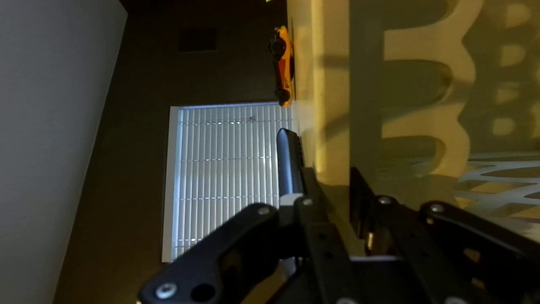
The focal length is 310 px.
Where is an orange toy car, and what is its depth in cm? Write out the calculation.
Location: (285, 68)
Endpoints: (280, 26), (283, 106)
Size in the image = sqrt((283 - 280)^2 + (106 - 26)^2) = 80 px
Real size ≈ 7.1 cm
Depth = focal length * real size / size in the image = 310 * 7.1 / 80 = 27.5 cm
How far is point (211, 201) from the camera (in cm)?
213.9
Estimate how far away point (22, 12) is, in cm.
161.2
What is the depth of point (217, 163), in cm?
221.7
